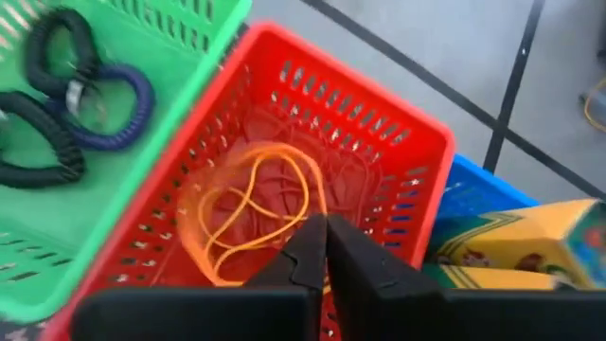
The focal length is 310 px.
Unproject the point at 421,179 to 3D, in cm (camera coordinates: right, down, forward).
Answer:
(6.1, 0.4, 15.4)

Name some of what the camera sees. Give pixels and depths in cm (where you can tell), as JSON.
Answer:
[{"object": "crayon box", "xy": [530, 241], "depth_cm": 11.3}, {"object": "green basket", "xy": [113, 198]}, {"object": "red basket", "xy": [398, 142], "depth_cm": 16.9}, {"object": "orange rubber band", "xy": [252, 205]}]

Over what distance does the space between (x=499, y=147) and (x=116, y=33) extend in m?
1.751

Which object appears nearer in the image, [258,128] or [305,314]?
[305,314]

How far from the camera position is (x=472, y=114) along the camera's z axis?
60.11 inches

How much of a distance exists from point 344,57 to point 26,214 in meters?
1.402

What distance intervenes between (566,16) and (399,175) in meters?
2.600

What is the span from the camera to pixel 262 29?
13.7 cm

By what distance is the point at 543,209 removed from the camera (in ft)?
0.407

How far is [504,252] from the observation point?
0.124m

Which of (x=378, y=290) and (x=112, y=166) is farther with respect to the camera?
(x=112, y=166)

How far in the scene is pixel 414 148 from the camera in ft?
0.538

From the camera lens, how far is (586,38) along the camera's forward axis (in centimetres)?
193.9

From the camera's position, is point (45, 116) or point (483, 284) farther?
point (45, 116)

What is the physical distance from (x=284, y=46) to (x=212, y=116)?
0.048 metres

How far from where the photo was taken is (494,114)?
1.573m

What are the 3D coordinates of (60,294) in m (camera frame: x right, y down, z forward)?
(-0.075, 0.038, 0.094)

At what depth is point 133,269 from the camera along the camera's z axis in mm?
129
